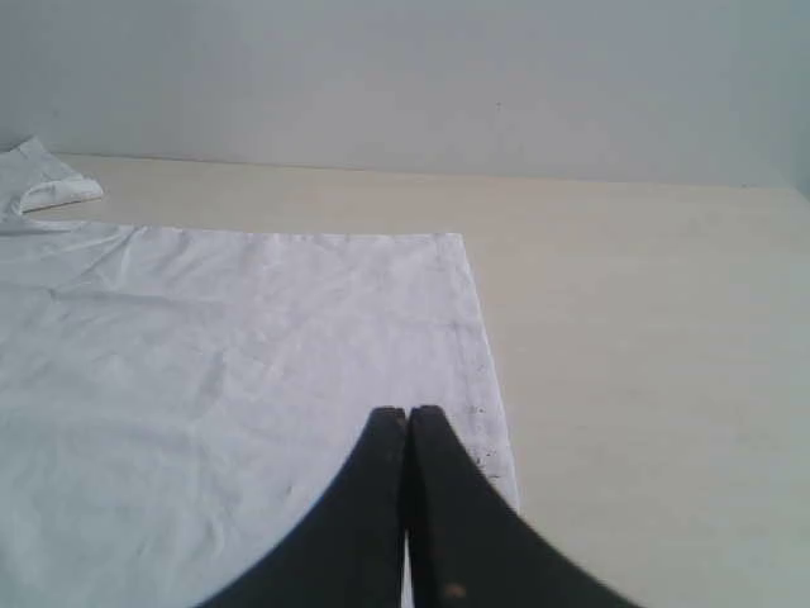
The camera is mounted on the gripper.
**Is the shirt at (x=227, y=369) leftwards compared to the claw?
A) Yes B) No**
A)

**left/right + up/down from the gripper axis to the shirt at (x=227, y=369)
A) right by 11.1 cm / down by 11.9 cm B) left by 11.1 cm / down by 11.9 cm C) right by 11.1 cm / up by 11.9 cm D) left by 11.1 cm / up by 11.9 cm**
B)

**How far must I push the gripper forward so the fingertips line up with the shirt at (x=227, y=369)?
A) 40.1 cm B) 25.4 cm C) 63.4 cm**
B)

